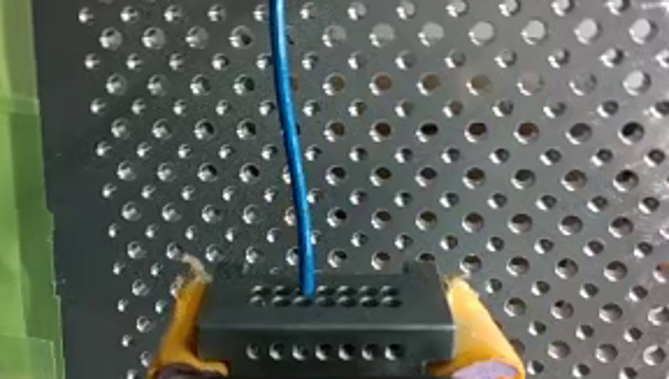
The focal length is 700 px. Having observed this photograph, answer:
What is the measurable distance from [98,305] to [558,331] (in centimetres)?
22.3

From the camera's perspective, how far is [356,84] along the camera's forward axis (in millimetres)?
298

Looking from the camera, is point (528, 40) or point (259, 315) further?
point (528, 40)

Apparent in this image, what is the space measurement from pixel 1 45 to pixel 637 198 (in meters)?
0.287

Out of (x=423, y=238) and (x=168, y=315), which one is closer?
(x=423, y=238)

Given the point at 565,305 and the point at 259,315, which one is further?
the point at 565,305

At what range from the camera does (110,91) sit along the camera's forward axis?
317 mm

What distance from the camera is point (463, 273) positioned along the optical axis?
31.6 centimetres

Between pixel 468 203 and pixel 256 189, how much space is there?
0.095 metres

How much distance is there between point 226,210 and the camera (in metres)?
0.324

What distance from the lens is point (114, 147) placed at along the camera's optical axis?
0.324m

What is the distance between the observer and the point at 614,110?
28.7 centimetres

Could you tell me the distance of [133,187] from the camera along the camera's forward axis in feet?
1.077

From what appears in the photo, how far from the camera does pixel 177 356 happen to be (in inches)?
4.38

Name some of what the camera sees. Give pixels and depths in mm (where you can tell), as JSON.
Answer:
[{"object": "blue cable", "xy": [289, 110]}, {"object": "black connector", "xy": [326, 319], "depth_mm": 112}]

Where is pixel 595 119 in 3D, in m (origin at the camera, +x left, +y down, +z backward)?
(-0.105, -0.028, -0.288)

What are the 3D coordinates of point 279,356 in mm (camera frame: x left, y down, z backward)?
(9, 27, -112)

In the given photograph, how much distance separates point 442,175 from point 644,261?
0.093 m
